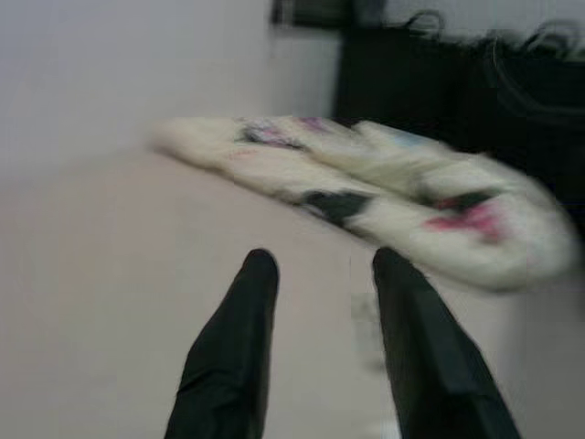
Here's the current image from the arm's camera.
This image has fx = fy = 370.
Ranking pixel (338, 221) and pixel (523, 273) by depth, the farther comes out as pixel (338, 221).
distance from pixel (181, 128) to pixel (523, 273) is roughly 0.776 m
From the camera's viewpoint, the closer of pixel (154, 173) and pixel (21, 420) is pixel (21, 420).
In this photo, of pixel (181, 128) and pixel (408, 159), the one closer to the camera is pixel (408, 159).
